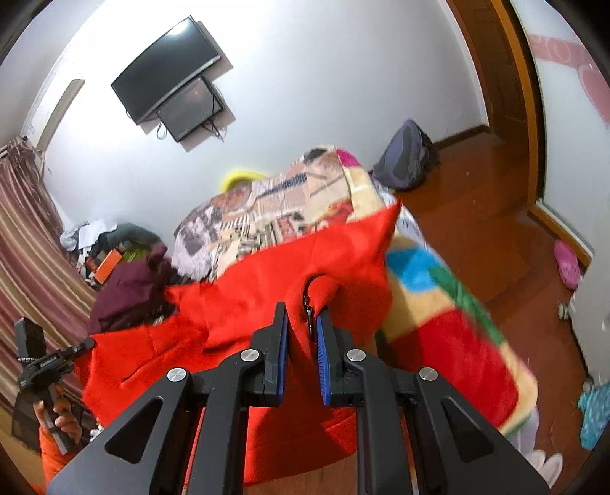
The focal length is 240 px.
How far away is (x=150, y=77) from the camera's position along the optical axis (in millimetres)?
948

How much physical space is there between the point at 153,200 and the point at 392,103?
74.75 inches

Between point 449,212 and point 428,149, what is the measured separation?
0.504 metres

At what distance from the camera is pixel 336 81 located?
1192 mm

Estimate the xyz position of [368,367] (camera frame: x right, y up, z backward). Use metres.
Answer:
(0.025, -0.040, -0.073)

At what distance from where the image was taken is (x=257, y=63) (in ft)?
3.547

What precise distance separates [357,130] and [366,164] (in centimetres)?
27.2

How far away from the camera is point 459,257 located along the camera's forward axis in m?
0.862

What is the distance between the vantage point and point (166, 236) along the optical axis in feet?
5.750

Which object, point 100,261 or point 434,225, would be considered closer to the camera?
point 434,225

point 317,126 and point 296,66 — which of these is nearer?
point 296,66

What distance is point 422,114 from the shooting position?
1.331 meters

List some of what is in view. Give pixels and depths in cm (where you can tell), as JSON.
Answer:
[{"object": "pink slipper", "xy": [568, 264]}, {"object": "patterned blanket", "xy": [438, 297], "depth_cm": 26.7}, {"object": "striped curtain", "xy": [34, 236]}, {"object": "grey backpack", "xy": [408, 156], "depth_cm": 122.8}]

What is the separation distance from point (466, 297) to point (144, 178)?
6.287 feet

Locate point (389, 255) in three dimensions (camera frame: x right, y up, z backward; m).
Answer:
(0.153, -0.004, -0.369)

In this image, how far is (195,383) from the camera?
0.069 m

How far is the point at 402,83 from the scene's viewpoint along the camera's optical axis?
3.895 ft

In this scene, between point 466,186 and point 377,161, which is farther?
point 377,161
